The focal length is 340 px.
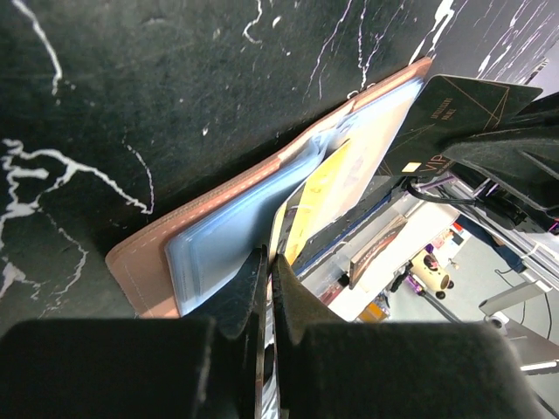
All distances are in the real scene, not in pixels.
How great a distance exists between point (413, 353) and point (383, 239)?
736 millimetres

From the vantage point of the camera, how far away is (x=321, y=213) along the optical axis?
0.181 m

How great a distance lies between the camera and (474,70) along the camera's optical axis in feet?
0.821

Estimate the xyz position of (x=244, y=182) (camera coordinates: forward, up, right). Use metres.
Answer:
(0.105, 0.009, -0.009)

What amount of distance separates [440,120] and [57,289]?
0.592 feet

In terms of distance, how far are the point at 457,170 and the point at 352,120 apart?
0.378 m

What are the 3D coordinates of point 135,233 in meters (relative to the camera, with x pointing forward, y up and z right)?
(0.091, -0.006, -0.036)

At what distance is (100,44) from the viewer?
0.051 m

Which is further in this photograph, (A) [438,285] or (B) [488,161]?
(A) [438,285]

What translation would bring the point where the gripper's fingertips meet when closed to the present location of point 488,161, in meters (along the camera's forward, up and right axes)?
(0.044, 0.048, 0.125)

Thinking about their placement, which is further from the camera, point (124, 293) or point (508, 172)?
point (508, 172)

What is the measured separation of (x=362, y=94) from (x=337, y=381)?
12.2cm

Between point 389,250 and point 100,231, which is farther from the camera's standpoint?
point 389,250

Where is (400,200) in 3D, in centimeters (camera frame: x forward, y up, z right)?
(51.6, 1.7, 19.2)

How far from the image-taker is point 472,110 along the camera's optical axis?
0.167m

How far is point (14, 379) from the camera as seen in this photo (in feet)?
0.099

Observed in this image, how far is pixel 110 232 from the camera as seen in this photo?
8.5cm

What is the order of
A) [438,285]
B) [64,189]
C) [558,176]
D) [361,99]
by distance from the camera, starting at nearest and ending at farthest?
[64,189] → [361,99] → [558,176] → [438,285]

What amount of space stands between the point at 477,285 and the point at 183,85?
131.04 inches

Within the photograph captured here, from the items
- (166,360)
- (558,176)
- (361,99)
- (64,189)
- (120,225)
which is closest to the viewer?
(166,360)

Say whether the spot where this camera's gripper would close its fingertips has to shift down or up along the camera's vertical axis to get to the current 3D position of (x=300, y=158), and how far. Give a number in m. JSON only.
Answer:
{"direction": "up", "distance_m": 0.038}

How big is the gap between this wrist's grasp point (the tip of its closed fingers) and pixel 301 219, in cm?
2.3

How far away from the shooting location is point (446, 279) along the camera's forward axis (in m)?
2.552

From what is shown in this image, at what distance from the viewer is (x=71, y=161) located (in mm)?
62

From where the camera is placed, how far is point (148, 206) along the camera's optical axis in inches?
3.47

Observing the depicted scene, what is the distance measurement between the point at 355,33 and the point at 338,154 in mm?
49

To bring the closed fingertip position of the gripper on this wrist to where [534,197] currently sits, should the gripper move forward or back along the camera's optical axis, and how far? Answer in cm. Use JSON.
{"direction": "forward", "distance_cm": 5.5}
